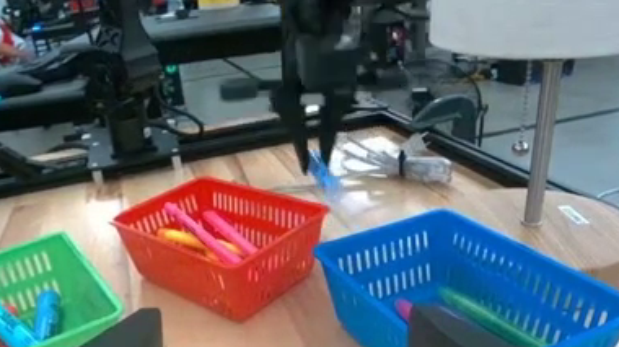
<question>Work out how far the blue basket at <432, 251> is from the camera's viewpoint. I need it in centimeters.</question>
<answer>38.7 cm</answer>
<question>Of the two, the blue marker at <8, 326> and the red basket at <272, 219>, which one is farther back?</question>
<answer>the red basket</answer>
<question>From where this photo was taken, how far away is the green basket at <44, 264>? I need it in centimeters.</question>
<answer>42.9 cm</answer>
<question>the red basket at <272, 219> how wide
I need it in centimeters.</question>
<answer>16.9 cm</answer>
